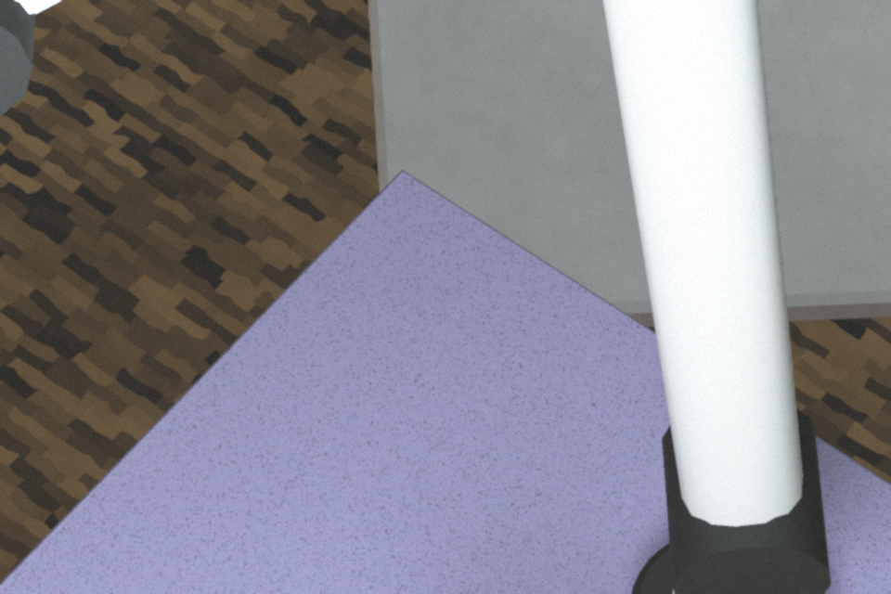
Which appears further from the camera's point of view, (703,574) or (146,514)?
(146,514)

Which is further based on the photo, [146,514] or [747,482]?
[146,514]

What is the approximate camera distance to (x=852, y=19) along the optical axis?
2306 mm

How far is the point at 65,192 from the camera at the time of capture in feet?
9.103

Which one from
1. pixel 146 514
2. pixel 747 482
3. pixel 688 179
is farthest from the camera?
pixel 146 514

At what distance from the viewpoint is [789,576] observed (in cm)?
142.1

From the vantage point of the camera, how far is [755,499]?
138.7 cm

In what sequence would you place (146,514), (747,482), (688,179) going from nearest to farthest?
1. (688,179)
2. (747,482)
3. (146,514)

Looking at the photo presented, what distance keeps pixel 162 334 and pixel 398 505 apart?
1.121 m

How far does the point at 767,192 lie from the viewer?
47.91 inches

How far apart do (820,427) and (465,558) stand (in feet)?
3.656

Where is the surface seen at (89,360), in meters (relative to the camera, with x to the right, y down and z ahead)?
(-0.299, 0.053, 2.680)

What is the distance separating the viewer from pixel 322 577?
1.575m

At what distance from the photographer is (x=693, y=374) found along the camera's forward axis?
130.4 cm

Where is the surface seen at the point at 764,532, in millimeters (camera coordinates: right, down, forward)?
(140, 103, 1402)

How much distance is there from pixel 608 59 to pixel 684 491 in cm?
90.5

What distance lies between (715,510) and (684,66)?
32.5 cm

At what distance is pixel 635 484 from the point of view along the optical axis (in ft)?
5.270

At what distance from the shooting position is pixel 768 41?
7.527 feet

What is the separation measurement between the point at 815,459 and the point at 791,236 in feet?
2.521

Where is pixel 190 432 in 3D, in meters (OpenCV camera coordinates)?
(-0.129, 0.069, 1.619)

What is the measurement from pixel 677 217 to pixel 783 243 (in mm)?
1000
